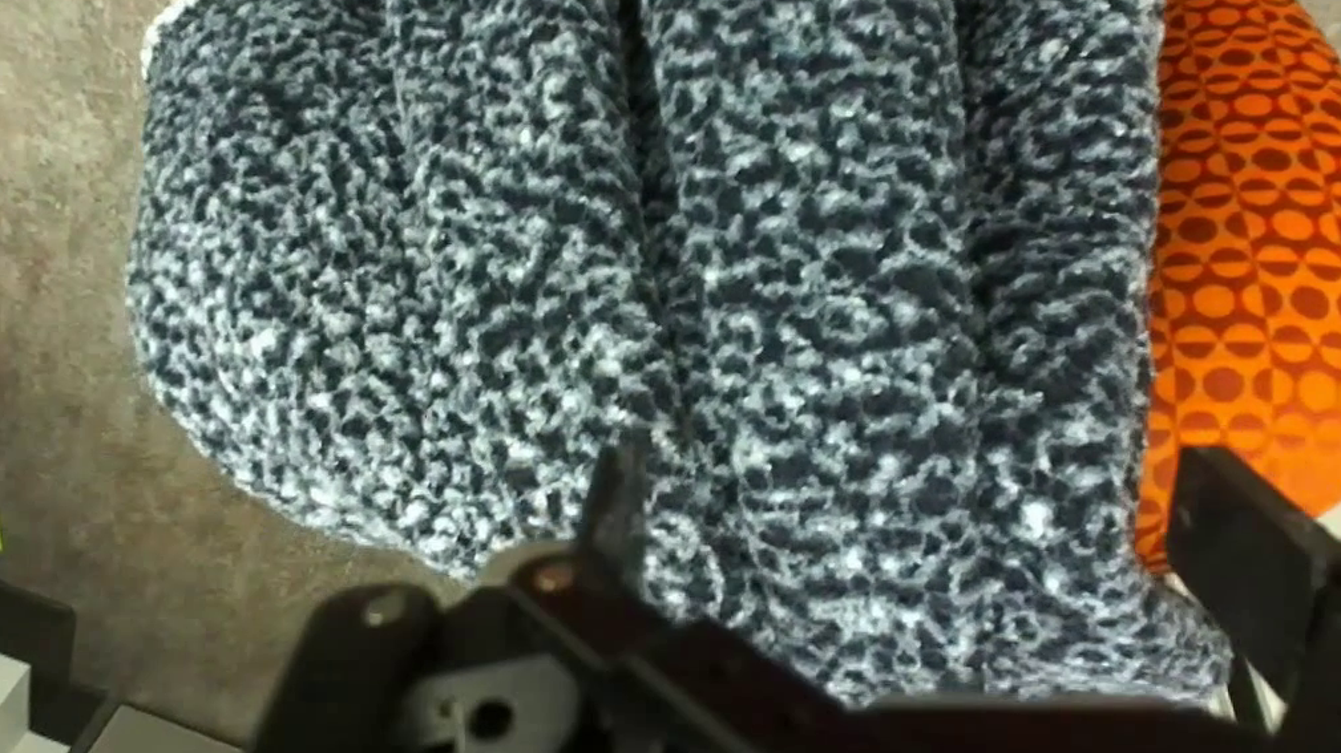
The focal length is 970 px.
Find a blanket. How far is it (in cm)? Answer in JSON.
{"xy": [735, 245], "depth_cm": 28.5}
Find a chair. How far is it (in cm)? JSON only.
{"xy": [1287, 260], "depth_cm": 31.6}
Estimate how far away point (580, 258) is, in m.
0.30
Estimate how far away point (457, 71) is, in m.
0.34
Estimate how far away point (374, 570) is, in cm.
204.2
